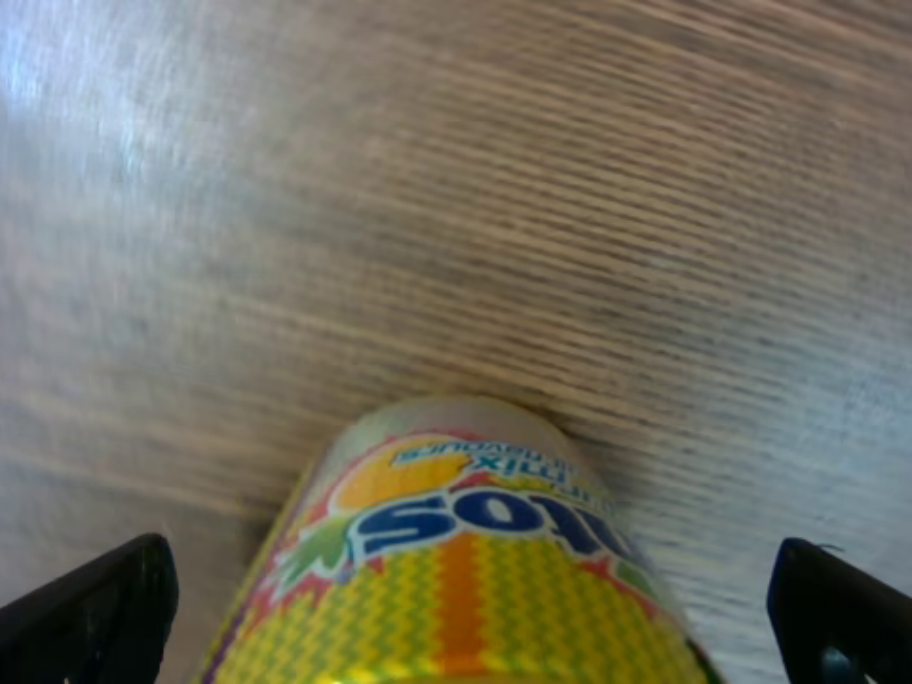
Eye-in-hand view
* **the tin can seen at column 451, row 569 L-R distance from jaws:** left 0.2 cm
